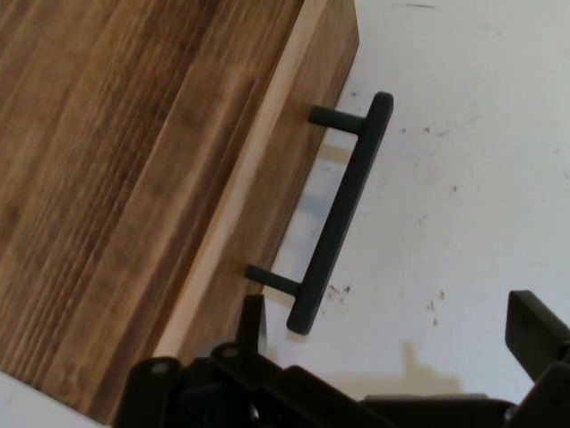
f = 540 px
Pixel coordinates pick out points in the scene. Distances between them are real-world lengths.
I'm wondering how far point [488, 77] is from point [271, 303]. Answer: Roughly 25.8 cm.
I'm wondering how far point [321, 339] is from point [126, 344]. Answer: Roughly 15.8 cm.
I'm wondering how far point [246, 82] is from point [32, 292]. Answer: Roughly 18.4 cm.
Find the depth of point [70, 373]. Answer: 31.2 cm or so.
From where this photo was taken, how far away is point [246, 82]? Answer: 34.1 cm.
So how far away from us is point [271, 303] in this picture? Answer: Approximately 43.5 cm.
